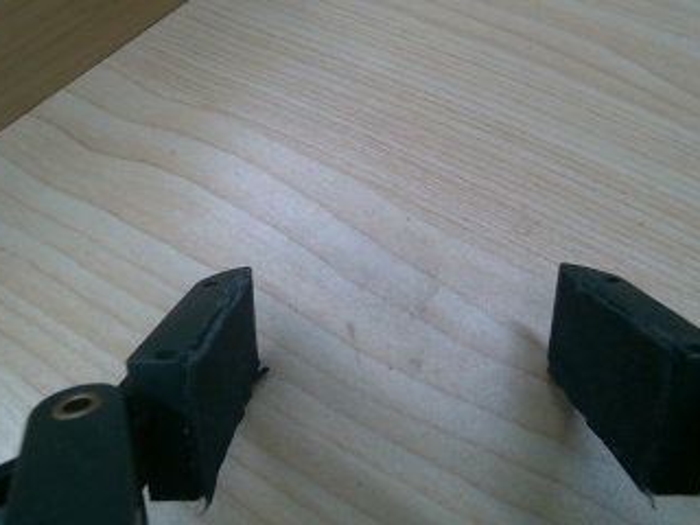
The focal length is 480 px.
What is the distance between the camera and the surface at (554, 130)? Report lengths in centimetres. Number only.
14.0
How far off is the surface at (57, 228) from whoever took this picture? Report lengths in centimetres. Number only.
12.7
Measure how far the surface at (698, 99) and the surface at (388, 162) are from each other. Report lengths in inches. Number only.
4.0
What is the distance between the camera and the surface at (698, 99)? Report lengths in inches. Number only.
5.7
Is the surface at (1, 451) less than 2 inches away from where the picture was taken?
no
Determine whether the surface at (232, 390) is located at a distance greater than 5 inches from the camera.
no
